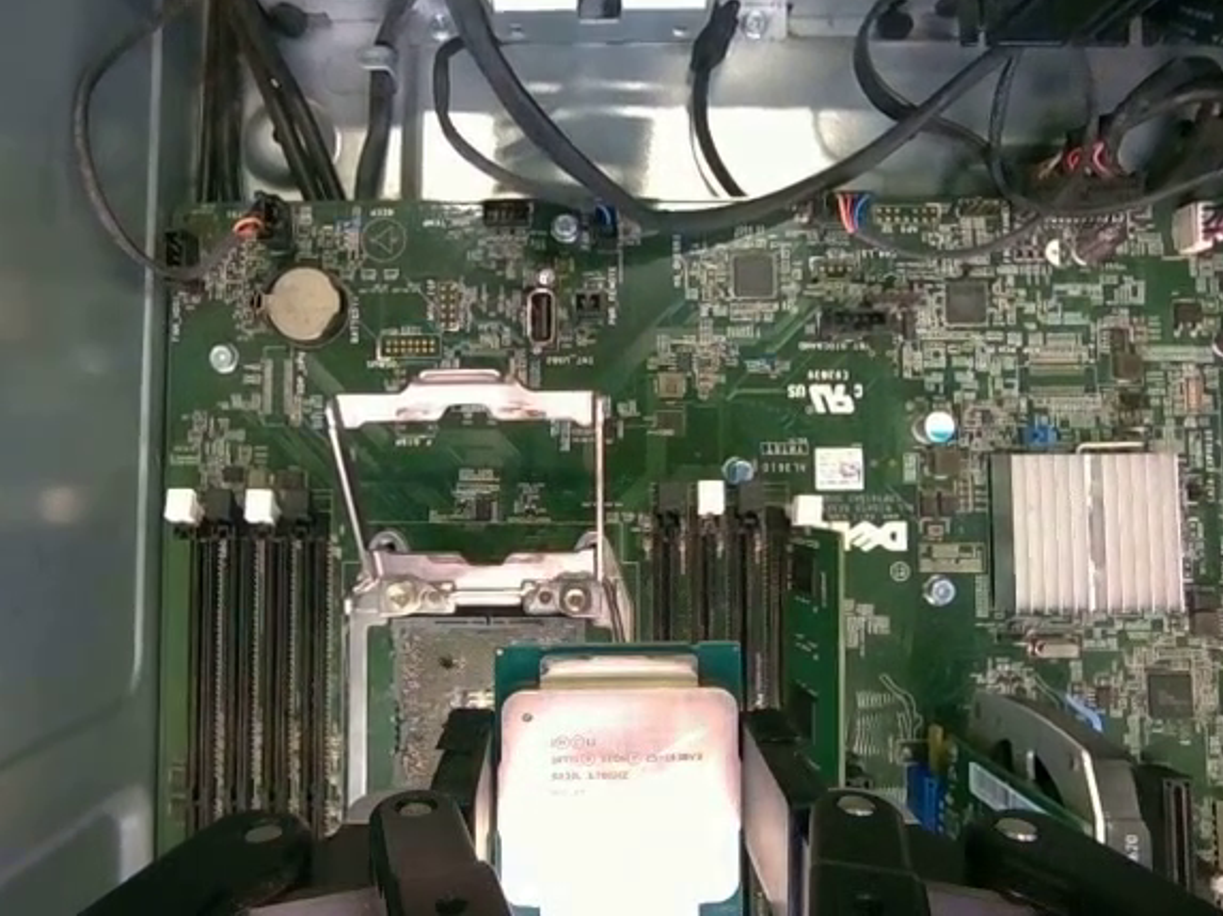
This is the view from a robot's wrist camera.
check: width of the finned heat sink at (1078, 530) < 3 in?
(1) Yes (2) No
1

